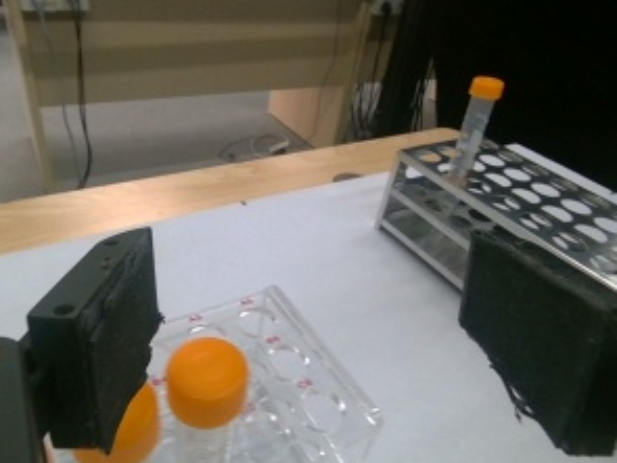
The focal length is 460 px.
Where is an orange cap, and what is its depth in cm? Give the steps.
Position in the image: (206, 371)
Endpoints: (207, 338), (207, 428)
Span in pixels = 428 - 338 = 90 px
Physical span ≈ 2.2 cm
Distance = focal length · physical span / span in pixels = 460 · 2.2 / 90 = 11.2 cm
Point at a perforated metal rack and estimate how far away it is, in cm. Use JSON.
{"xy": [517, 195], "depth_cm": 30.6}
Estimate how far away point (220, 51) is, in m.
1.50
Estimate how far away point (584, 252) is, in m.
0.26
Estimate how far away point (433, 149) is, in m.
0.35
